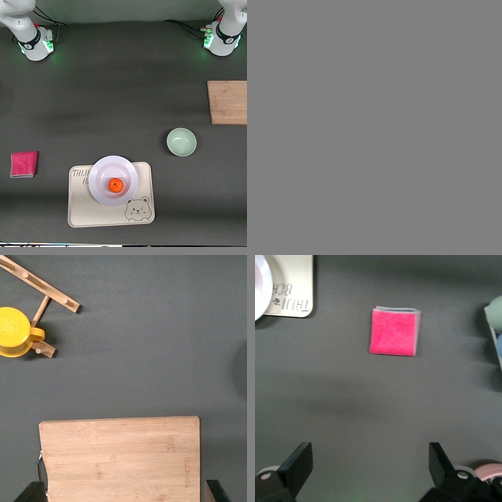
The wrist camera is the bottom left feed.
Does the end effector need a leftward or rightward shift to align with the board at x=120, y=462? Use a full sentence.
The side of the gripper that the board at x=120, y=462 is on is the left.
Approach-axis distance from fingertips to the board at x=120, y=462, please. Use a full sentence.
Moving straight along its axis, the tool tip reaches the level of the board at x=120, y=462 after 40.1 cm.
